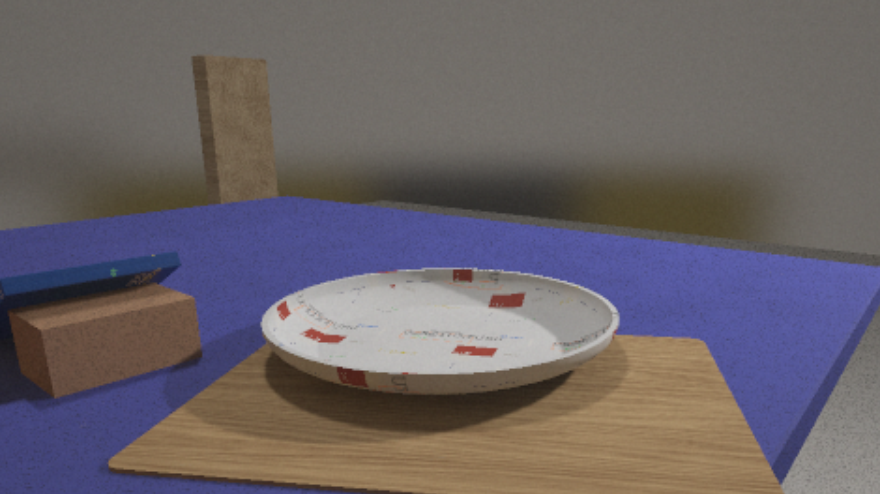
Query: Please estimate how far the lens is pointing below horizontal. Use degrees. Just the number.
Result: 11
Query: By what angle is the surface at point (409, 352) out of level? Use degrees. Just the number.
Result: 0
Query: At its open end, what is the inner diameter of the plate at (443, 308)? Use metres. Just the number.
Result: 0.204
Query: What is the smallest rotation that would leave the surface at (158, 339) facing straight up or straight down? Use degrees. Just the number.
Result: 90
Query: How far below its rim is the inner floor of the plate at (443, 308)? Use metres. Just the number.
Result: 0.021
